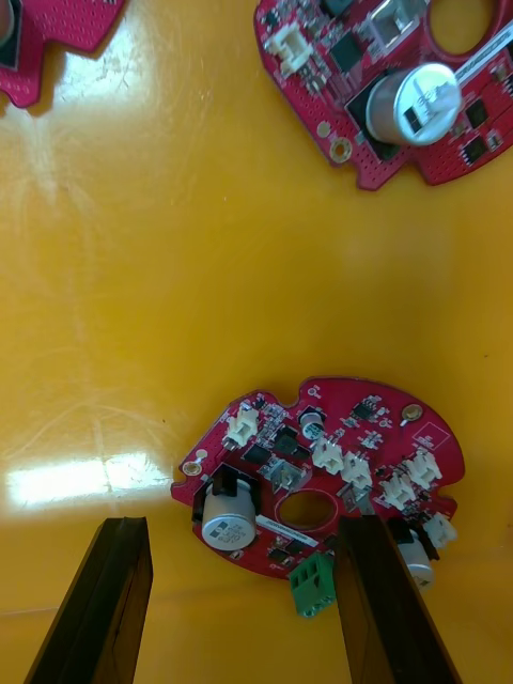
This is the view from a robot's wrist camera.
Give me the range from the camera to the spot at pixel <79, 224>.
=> Its depth is about 4.4 inches.
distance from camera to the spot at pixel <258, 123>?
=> Maybe 4.3 inches.
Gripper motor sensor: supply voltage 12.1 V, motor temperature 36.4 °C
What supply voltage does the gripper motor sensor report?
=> 12.1 V
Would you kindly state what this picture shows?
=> The picture shows a robot gripper's two dark fingers above a yellow-orange surface on which red electronic circuit boards are lying.
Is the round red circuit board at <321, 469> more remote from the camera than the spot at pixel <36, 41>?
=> yes
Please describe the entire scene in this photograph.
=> Several red circuit boards lie on a glossy yellow-orange surface, with one seen in full near the bottom and others cut off by the upper edges of the view. The boards carry silver cylindrical components, white connectors and small dark chips. Two dark gripper fingers extend into the view from the bottom, and bright reflections appear on the left side of the surface.
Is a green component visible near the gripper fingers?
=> Yes, it is.
